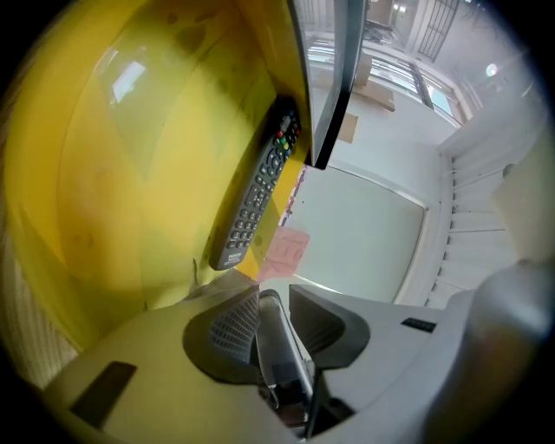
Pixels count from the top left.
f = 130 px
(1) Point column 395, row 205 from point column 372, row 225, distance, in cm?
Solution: 49.2
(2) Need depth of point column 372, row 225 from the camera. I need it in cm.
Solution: 156.8
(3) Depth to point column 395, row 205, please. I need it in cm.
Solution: 150.4
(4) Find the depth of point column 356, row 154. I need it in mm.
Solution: 1525
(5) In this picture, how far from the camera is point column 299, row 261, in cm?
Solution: 175.9
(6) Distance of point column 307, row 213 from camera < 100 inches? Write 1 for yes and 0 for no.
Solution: 1
